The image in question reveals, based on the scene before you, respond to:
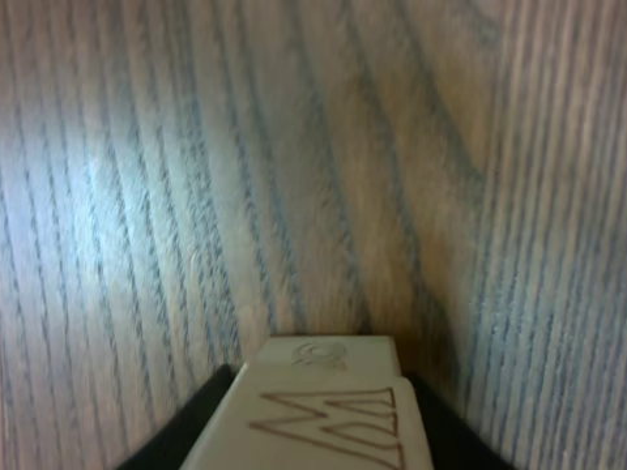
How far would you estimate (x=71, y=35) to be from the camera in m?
0.101

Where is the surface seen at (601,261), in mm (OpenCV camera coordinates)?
(67, 6, 96)

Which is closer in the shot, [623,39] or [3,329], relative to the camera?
[623,39]

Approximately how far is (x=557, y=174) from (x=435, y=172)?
2.8 centimetres

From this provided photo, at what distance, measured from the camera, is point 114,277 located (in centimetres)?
10.8

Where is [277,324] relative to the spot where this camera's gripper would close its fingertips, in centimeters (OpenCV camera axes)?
(-1.2, -1.2, 1.1)

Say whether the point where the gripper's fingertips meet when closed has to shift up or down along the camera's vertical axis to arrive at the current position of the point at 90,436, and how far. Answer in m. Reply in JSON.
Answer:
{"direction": "down", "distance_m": 0.020}

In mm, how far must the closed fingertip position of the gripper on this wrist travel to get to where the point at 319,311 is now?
18

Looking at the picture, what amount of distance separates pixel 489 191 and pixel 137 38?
89mm

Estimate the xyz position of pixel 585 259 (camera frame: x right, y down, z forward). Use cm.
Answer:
(6.4, 0.6, 9.6)

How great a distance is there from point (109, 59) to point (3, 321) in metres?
0.073

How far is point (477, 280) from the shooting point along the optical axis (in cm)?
9.9

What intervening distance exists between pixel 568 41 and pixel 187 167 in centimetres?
9.1

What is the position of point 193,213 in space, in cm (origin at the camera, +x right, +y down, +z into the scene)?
(-2.9, -0.5, 10.4)

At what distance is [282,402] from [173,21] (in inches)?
3.39

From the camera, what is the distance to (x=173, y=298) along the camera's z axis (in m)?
0.108

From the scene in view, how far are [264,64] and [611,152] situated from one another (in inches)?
3.20

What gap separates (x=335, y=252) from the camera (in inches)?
4.01

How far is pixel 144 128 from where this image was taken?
0.102 m

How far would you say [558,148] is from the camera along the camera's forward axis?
93mm

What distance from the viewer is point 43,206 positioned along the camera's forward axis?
108 millimetres

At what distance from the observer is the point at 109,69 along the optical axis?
101 millimetres

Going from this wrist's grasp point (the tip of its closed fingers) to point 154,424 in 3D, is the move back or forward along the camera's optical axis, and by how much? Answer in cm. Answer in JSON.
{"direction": "forward", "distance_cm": 1.8}

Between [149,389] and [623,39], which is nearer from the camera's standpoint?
[623,39]
